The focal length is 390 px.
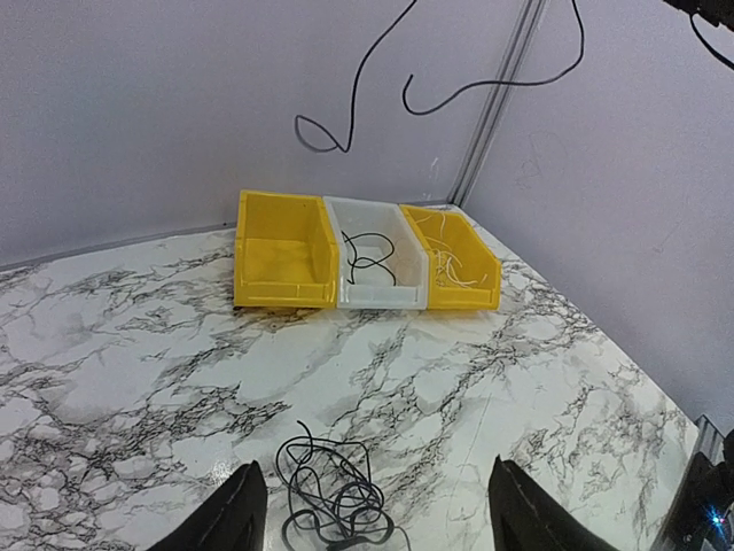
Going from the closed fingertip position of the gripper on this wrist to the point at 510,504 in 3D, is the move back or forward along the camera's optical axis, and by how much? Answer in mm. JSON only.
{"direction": "back", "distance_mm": 17}

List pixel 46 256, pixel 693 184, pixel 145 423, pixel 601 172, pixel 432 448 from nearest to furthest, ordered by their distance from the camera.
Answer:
1. pixel 145 423
2. pixel 432 448
3. pixel 46 256
4. pixel 693 184
5. pixel 601 172

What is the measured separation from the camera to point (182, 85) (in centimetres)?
41.7

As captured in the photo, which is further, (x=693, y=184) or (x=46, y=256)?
(x=693, y=184)

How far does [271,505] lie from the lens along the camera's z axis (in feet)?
0.934

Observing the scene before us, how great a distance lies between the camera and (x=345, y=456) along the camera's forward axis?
0.341m

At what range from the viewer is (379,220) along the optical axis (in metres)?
0.588

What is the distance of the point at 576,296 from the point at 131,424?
0.767m

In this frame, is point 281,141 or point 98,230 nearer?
point 98,230

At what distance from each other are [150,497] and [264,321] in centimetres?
24.1

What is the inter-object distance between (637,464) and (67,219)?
33.60 inches

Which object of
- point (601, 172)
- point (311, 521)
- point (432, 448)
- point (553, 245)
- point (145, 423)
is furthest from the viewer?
point (553, 245)

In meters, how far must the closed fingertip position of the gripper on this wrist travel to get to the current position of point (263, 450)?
0.271

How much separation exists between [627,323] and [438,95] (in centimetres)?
56.5

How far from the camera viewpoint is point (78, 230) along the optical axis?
442 millimetres

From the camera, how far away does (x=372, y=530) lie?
288 millimetres

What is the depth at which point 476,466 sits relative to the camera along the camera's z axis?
14.27 inches

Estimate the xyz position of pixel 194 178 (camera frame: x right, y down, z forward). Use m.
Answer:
(-0.265, -0.154, 0.515)

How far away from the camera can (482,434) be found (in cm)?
39.6

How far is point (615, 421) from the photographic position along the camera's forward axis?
455mm

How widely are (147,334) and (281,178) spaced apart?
0.337 m

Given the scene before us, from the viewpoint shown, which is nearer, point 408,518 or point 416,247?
point 408,518

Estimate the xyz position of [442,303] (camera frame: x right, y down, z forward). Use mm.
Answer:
(90, 27, 508)

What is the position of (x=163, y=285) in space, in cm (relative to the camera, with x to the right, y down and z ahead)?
(-26.7, 0.3, 44.2)

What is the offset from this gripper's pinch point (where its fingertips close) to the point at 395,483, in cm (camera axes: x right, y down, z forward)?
(1.8, 13.5, 23.7)

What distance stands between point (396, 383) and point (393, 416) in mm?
43

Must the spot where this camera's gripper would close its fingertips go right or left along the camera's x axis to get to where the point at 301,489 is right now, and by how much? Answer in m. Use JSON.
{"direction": "left", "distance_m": 0.066}
